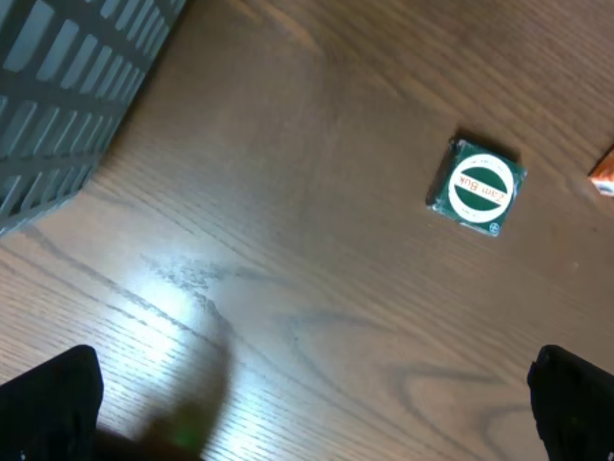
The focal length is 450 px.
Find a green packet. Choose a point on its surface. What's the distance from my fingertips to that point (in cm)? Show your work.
Where the fingertips would meet: pixel (307, 373), depth ~ 9.5 cm
Green packet: pixel (477, 186), depth ~ 36.1 cm
Ahead = object depth - fingertip depth = 36.1 - 9.5 = 26.6 cm
Right of the fingertips ~ 13.6 cm
Down from the fingertips ~ -5.8 cm
Distance = sqrt(ahead**2 + right**2 + down**2) = sqrt(26.6**2 + 13.6**2 + (-5.8)**2) = 30.4 cm
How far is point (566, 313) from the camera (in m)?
0.414
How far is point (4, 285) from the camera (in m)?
0.365
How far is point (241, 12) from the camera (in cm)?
35.6
